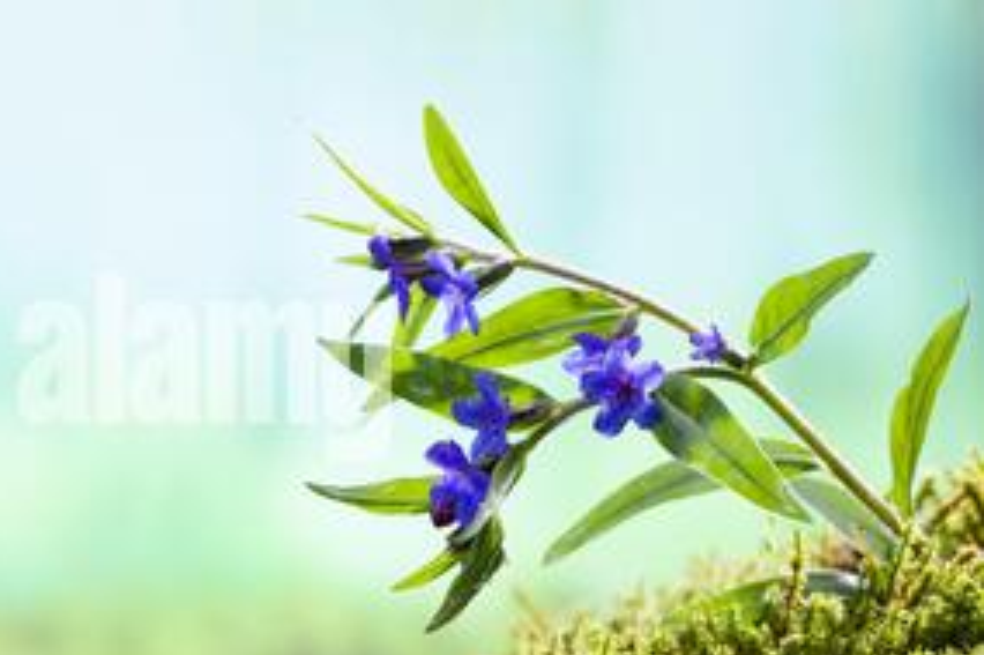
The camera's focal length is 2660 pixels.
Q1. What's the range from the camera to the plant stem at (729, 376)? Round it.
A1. The depth of the plant stem at (729, 376) is 67 cm.

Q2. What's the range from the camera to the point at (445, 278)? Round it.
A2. The depth of the point at (445, 278) is 66 cm.

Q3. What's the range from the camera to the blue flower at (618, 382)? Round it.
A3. The depth of the blue flower at (618, 382) is 64 cm.

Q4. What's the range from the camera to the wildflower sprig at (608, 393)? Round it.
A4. The depth of the wildflower sprig at (608, 393) is 64 cm.

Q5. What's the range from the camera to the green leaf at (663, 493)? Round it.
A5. The depth of the green leaf at (663, 493) is 69 cm.

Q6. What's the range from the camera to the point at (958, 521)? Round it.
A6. The depth of the point at (958, 521) is 75 cm.

